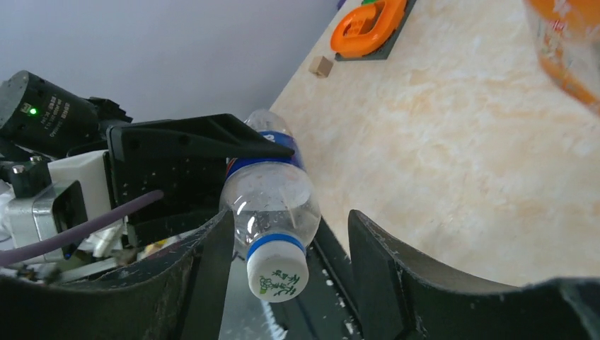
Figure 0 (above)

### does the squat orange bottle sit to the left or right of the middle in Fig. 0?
right

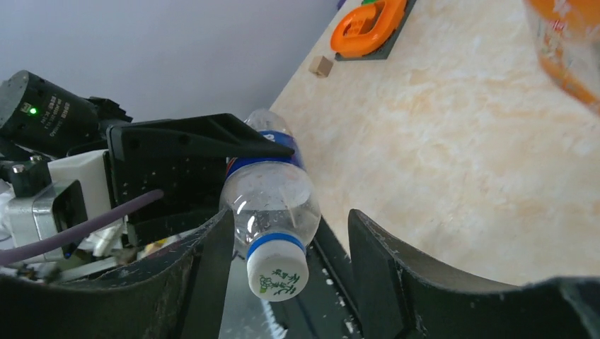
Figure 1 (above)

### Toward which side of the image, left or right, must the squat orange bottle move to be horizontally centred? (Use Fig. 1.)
left

